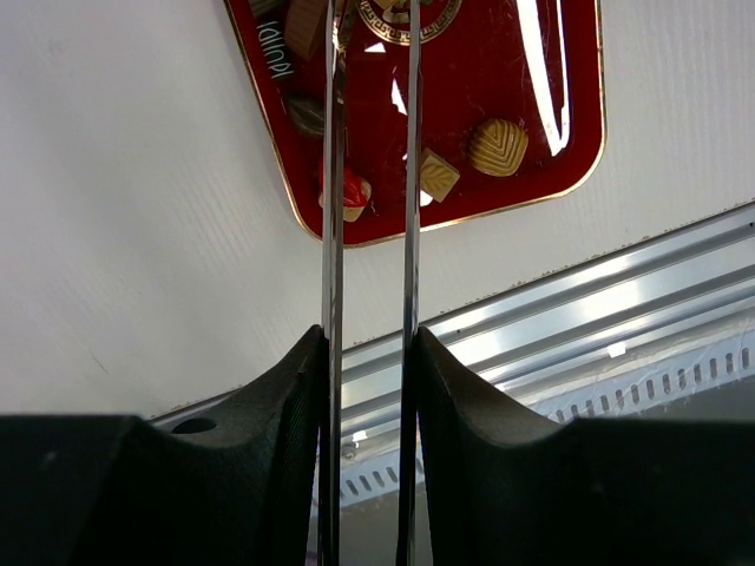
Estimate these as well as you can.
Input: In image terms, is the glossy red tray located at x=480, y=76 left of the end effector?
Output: nope
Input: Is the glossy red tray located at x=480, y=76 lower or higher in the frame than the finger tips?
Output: In the frame, the glossy red tray located at x=480, y=76 appears higher than the finger tips.
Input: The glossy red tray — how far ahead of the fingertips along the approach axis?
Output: Looks like 15.5 cm.
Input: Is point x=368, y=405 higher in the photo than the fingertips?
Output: Nope.
